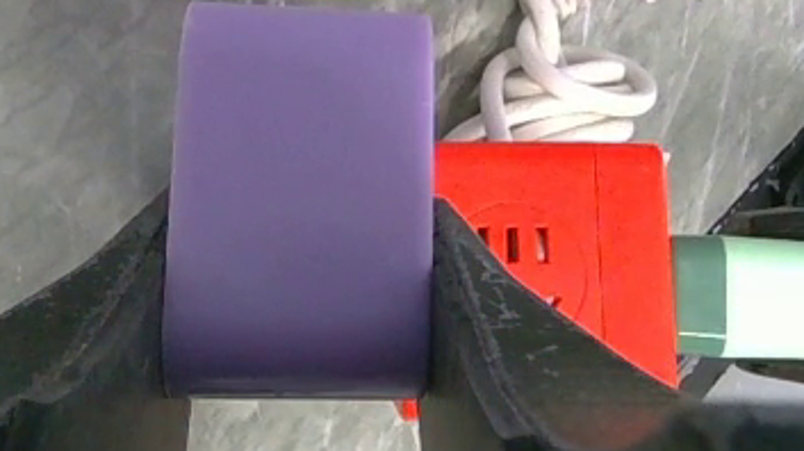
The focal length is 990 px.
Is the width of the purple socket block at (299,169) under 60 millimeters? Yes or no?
yes
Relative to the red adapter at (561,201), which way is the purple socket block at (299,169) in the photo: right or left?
left
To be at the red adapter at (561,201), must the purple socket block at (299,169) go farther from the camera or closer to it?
farther
